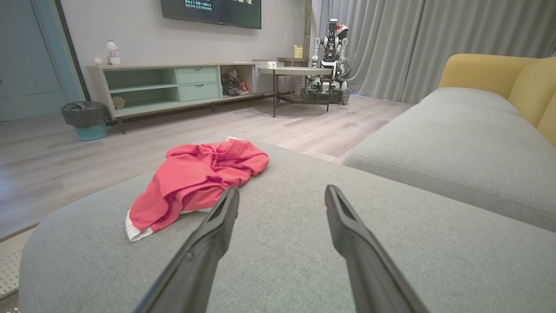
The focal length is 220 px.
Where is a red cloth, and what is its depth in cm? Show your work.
Position in the image: (203, 168)
Edges: (133, 203), (257, 148)
Size in pixels = √((257 - 133)² + (203 - 148)²) = 136 px
Physical size ≈ 22.3 cm
Depth = focal length · physical size / size in pixels = 220 · 22.3 / 136 = 36.1 cm
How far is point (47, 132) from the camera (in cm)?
171.7
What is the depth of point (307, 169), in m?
0.413
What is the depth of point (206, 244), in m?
0.076
